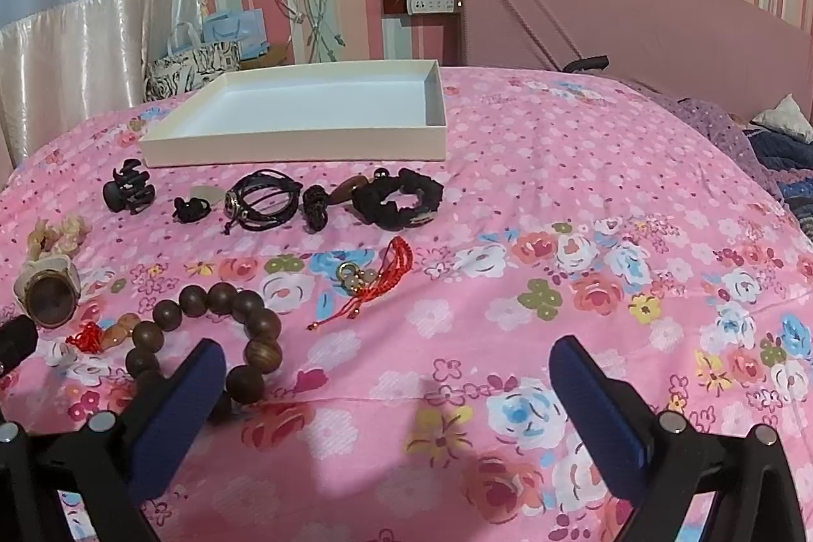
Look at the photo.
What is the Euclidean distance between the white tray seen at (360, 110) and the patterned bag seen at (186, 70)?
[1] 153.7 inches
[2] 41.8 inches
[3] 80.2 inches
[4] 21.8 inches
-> [4] 21.8 inches
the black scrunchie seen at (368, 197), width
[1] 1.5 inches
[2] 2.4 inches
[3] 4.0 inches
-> [2] 2.4 inches
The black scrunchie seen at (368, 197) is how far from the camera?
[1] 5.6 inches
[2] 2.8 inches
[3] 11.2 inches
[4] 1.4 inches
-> [3] 11.2 inches
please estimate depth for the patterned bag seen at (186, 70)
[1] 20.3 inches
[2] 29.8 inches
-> [2] 29.8 inches
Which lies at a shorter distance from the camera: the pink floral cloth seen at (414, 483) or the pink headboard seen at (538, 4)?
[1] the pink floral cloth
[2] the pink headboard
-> [1] the pink floral cloth
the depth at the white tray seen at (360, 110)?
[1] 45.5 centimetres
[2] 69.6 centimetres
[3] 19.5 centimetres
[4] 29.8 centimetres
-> [1] 45.5 centimetres
